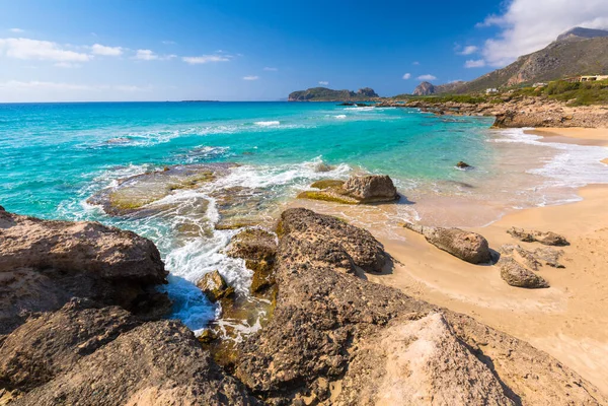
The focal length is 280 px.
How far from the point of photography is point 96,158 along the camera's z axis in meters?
27.2

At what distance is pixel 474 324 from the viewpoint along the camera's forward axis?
19.1 ft

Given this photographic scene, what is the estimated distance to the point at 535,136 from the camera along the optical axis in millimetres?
36562

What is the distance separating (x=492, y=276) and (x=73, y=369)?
10.6 metres

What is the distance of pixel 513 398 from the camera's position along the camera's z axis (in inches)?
165

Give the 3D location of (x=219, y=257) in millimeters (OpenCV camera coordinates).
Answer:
(-3049, 1953, 10227)

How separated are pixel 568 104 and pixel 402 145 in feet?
156

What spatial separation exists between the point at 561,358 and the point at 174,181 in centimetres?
2059

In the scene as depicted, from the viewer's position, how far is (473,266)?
9.48 m

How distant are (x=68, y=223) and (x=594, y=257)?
644 inches

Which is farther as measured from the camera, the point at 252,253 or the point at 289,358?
the point at 252,253

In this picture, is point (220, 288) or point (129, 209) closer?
point (220, 288)

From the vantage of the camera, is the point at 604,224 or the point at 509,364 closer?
the point at 509,364

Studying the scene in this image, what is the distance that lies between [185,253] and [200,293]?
271 cm

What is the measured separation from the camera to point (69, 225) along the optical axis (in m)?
7.46

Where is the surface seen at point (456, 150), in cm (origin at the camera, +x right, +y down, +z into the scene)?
(1568, -537, 2919)

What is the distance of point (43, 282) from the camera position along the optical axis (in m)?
6.09

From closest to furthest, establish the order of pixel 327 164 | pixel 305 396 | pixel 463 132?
pixel 305 396, pixel 327 164, pixel 463 132

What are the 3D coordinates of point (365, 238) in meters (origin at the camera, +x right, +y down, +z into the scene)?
(2.08, 1.18, 9.62)

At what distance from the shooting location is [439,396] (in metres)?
3.62

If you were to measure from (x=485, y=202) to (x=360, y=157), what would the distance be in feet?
43.1

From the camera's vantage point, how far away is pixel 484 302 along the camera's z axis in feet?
25.4

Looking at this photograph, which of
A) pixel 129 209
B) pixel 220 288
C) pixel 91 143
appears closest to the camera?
pixel 220 288
